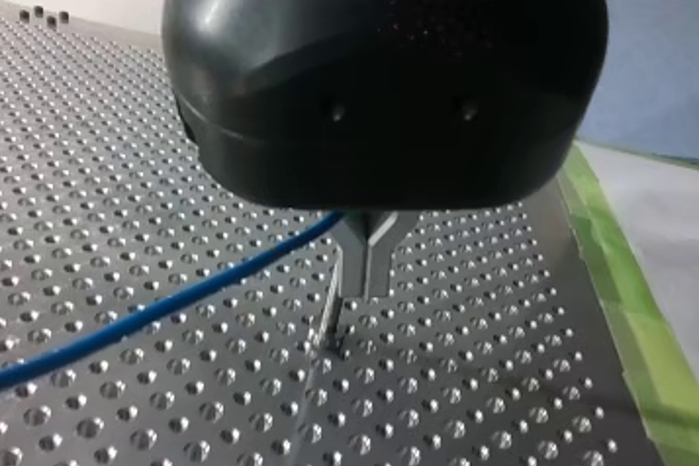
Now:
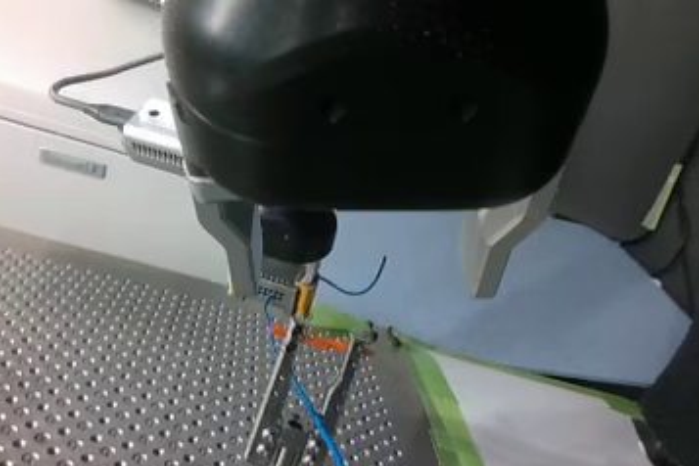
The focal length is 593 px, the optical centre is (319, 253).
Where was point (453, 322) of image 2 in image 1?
[602, 113]
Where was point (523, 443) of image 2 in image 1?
[674, 219]
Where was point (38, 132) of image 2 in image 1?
out of view
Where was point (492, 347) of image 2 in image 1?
[648, 138]
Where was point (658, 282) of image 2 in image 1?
out of view
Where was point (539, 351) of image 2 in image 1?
out of view
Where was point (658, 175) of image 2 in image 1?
out of view
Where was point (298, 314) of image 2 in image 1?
hidden
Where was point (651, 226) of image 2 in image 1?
out of view
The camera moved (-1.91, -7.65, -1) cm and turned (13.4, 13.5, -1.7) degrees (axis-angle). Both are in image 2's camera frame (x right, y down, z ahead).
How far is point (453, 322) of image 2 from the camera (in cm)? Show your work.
Match in image 1: (602, 113)
Lens distortion: small
With the camera's turn undone = (602, 113) rotated by (-13.4, -13.5, 1.7) degrees = (442, 266)
Parallax in y = 266 - 322 = -56 px
Pixels from centre = 266 - 253 = 13 px
Depth = (focal length * move down - pixels from centre * move ahead) / parallax = (593 * (-7.65) - 13 * (-1)) / (-56) = (-4536.45 - (-13)) / (-56) = -4523.45 / (-56) = 80.8 cm
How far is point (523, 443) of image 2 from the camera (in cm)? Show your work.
Match in image 1: (674, 219)
Lens distortion: small
With the camera's turn undone = (674, 219) rotated by (-13.4, -13.5, 1.7) degrees = (507, 364)
Parallax in y = 364 - 443 = -79 px
Pixels from centre = 364 - 253 = 111 px
Depth = (focal length * move down - pixels from centre * move ahead) / parallax = (593 * (-7.65) - 111 * (-1)) / (-79) = (-4536.45 - (-111)) / (-79) = -4425.45 / (-79) = 56.0 cm
